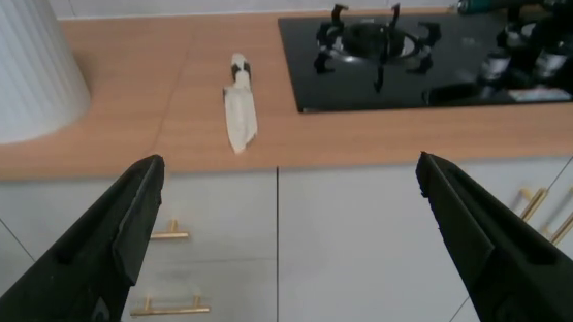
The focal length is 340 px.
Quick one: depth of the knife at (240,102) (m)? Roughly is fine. About 0.48 metres.
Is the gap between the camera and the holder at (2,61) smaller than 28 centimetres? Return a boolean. False
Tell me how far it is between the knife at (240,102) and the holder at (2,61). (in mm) About 281 millimetres.
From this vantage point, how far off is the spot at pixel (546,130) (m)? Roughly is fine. About 0.48 metres.
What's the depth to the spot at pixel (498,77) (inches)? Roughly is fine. About 23 inches.
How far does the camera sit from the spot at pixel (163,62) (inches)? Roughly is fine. About 24 inches.
